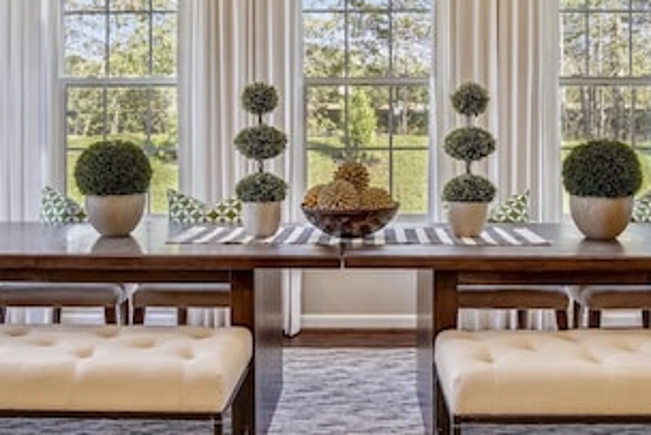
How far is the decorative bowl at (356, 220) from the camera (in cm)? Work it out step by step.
Endpoints: (303, 213), (398, 210)
Actual size ≈ 33.0 cm
Size in the image = √((398 − 303)² + (213 − 210)²) = 95 px
Focal length ≈ 730 px
Depth = focal length × actual size / size in the image = 730 × 33.0 / 95 = 253.6 cm
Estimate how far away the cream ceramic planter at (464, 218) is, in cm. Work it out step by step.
Endpoints: (446, 216), (488, 216)
Actual size ≈ 15.7 cm
Size in the image = 488 − 446 = 42 px
Depth = focal length × actual size / size in the image = 730 × 15.7 / 42 = 272.9 cm
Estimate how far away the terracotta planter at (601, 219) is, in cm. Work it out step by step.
Endpoints: (570, 215), (632, 215)
Actual size ≈ 22.5 cm
Size in the image = 632 − 570 = 62 px
Depth = focal length × actual size / size in the image = 730 × 22.5 / 62 = 264.9 cm
